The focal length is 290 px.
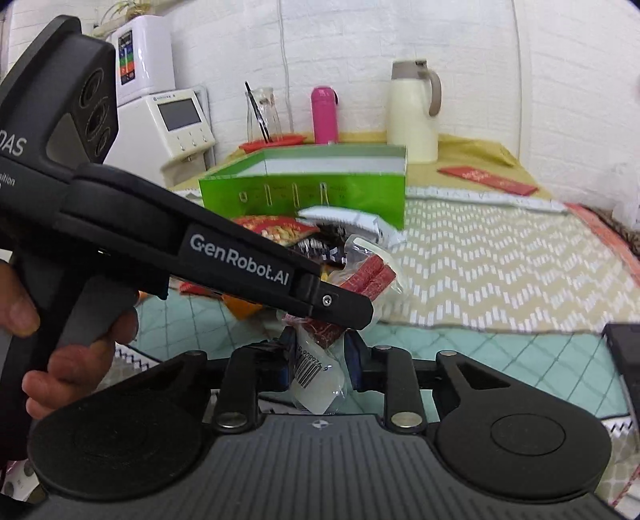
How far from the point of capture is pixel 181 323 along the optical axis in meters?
0.233

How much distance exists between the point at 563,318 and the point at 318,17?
0.900 metres

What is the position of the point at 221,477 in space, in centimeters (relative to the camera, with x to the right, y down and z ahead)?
(-1.6, 3.6, 3.7)

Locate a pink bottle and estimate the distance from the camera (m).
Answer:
(324,116), 0.719 m

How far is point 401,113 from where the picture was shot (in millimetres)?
637

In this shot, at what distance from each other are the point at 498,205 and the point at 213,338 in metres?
0.427

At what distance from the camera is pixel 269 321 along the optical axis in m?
0.228

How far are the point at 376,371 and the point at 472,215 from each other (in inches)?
13.97

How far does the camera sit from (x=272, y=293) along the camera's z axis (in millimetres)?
88

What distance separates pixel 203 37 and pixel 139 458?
1.123 m

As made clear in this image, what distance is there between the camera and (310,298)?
3.85 inches

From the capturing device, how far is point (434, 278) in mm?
255

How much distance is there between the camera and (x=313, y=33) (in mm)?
675

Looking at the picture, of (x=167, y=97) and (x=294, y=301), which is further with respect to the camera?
(x=167, y=97)

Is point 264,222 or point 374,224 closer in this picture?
point 374,224

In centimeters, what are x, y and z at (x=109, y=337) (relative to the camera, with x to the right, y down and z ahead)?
(-8.7, 3.2, 9.7)

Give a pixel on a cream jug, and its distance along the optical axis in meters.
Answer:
(412, 116), 0.624 meters

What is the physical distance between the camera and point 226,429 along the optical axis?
0.169 feet

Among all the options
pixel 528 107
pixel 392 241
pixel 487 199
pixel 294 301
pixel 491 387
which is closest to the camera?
pixel 491 387
